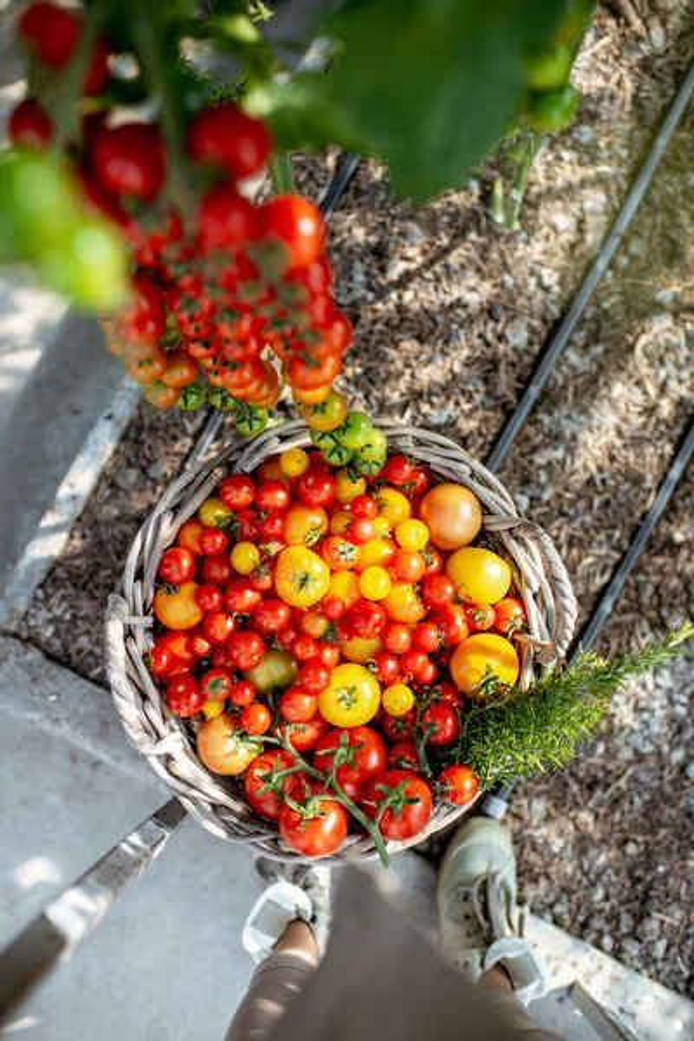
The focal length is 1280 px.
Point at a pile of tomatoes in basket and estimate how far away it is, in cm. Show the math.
Position in the image: (333, 642)
Opposite edges: (316, 451), (337, 847)
Size in the image = √((337 - 316)² + (847 - 451)²) = 397 px
Real size ≈ 39.2 cm
Distance = focal length × real size / size in the image = 1280 × 39.2 / 397 = 126.4 cm
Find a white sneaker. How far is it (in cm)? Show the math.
Position in the image: (484, 910)
Opposite edges: (464, 824), (524, 1003)
Size in the image = √((524 - 464)² + (1003 - 824)²) = 189 px
Real size ≈ 21.5 cm
Distance = focal length × real size / size in the image = 1280 × 21.5 / 189 = 145.6 cm
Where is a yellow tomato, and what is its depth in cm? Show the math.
Position in the image: (484, 661)
Opposite edges: (451, 668), (516, 653)
Size in the image = √((516 - 451)² + (668 - 653)²) = 67 px
Real size ≈ 6.5 cm
Distance = focal length × real size / size in the image = 1280 × 6.5 / 67 = 124.2 cm
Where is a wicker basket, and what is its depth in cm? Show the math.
Position in the image: (141, 590)
Opposite edges: (120, 715), (526, 521)
Size in the image = √((526 - 120)² + (715 - 521)²) = 450 px
Real size ≈ 44.8 cm
Distance = focal length × real size / size in the image = 1280 × 44.8 / 450 = 127.4 cm
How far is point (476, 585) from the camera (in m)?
1.274
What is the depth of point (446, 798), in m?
1.235
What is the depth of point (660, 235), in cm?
156.5
